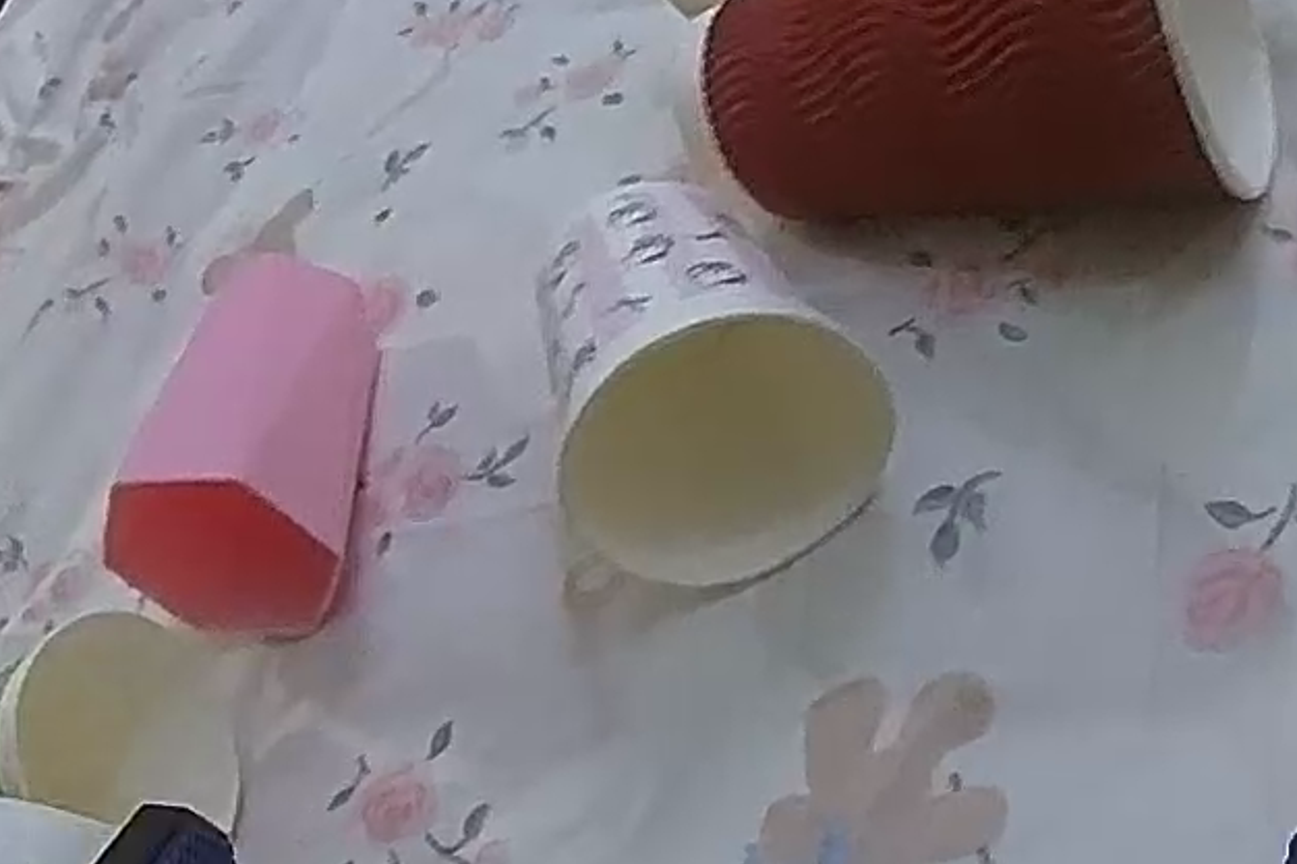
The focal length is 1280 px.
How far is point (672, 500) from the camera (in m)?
0.26
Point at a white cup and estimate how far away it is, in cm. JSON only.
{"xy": [112, 715], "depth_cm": 29.3}
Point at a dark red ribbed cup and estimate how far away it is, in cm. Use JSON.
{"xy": [1045, 42], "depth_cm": 24.0}
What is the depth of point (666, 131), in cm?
37.2
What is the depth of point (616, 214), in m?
0.28
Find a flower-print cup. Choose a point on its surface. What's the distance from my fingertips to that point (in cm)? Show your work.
Where the fingertips would meet: pixel (769, 803), depth: about 12.9 cm
Flower-print cup: pixel (724, 425), depth: about 25.1 cm
Forward = object depth - fingertip depth = 25.1 - 12.9 = 12.2 cm
Right of the fingertips: about -0.8 cm
Down from the fingertips: about -4.2 cm
Total distance = sqrt(forward^2 + right^2 + down^2) = sqrt(12.2^2 + (-0.8)^2 + (-4.2)^2) = 12.9 cm
